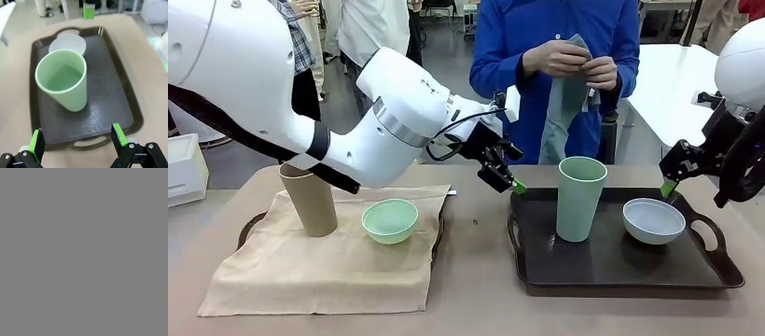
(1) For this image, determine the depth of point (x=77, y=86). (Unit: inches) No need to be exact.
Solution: 8 inches
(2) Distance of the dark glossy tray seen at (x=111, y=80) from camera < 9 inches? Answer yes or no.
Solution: no
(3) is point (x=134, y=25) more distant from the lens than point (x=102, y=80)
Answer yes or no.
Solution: yes
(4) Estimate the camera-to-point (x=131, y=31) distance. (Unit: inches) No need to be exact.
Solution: 19 inches
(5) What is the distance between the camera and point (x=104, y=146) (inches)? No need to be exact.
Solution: 11 inches
